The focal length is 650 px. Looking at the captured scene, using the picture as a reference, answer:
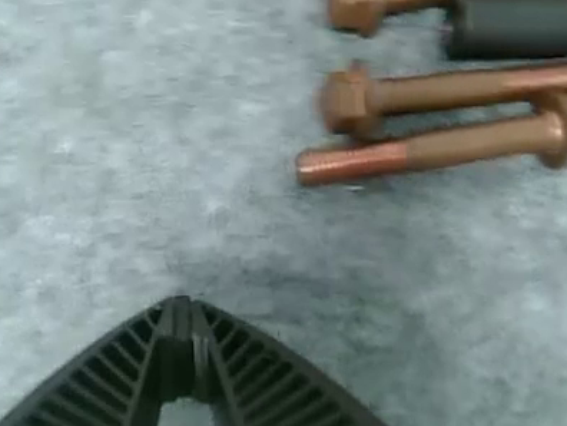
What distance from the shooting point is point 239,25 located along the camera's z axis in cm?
18.2

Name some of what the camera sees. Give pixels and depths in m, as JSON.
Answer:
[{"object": "bolts", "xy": [440, 144], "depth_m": 0.166}]

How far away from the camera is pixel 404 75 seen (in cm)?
18.3

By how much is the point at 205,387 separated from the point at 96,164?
0.07m

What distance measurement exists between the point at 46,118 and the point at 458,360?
122 millimetres

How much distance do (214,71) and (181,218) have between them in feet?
0.14

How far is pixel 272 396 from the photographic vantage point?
10.1 cm

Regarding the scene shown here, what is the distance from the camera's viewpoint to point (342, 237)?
16.7 cm

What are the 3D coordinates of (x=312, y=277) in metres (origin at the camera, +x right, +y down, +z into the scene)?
(0.007, 0.016, 0.163)

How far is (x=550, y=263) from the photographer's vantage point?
0.17 meters

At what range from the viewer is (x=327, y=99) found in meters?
0.17

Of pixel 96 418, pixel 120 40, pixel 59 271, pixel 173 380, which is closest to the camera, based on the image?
pixel 96 418

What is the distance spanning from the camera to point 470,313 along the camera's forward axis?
16.5 cm

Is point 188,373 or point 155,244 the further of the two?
point 155,244

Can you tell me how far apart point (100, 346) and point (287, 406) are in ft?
0.12

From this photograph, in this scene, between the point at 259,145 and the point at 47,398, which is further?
the point at 259,145

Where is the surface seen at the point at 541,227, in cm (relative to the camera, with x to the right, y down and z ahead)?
(6.6, 0.4, 17.4)

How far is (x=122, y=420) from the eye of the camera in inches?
3.69
